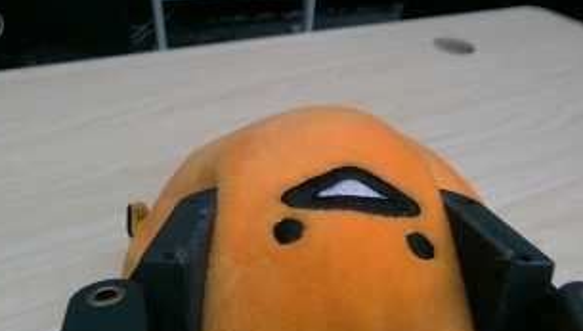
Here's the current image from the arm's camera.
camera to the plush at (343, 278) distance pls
approximately 3.0 in
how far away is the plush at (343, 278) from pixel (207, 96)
approximately 12.3 in
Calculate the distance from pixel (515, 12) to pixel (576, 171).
approximately 15.6 in
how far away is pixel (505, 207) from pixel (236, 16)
approximately 88.0 in
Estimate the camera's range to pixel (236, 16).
approximately 90.6 in
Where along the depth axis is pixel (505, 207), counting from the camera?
approximately 10.9 in
